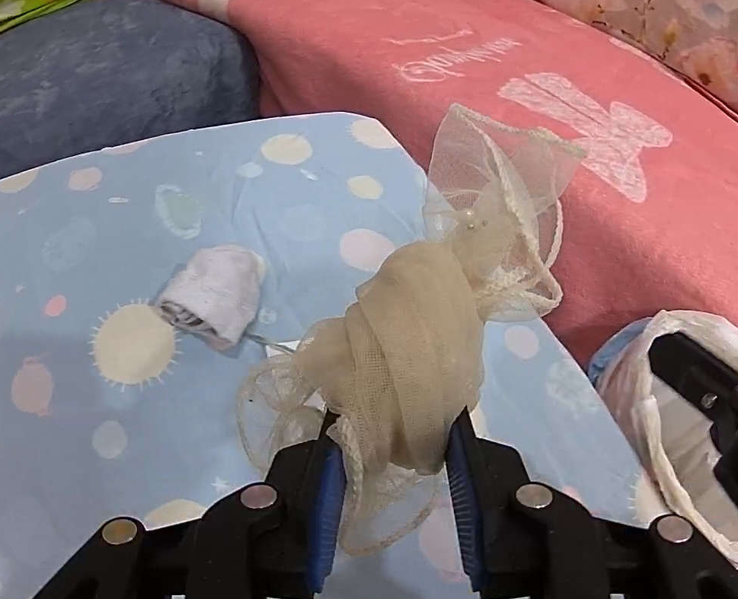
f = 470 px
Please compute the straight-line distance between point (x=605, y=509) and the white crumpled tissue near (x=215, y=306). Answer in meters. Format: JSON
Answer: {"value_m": 0.296}
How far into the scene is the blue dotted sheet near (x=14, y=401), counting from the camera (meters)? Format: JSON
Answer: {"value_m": 0.245}
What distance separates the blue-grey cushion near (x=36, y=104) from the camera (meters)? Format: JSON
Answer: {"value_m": 0.454}
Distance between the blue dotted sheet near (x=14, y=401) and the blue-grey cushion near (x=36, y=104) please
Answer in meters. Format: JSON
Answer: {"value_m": 0.424}
